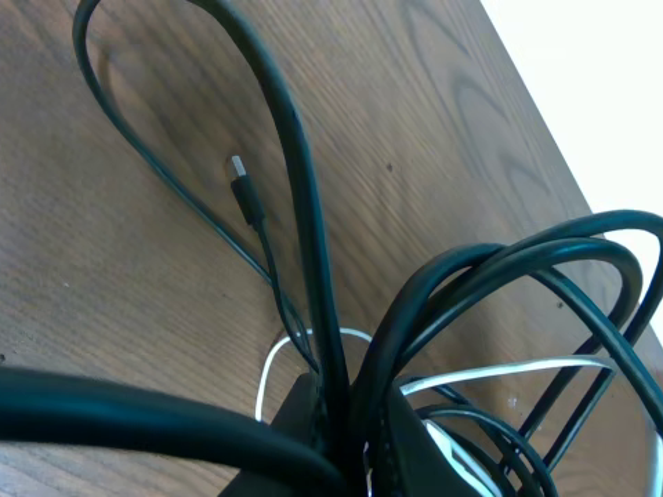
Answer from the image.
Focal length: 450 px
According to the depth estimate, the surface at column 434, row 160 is 39.8 centimetres from the camera.
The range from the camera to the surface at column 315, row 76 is 31.7 centimetres.
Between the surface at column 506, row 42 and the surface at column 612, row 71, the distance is 11.4 centimetres.
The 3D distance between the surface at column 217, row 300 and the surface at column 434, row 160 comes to 23.3 centimetres.
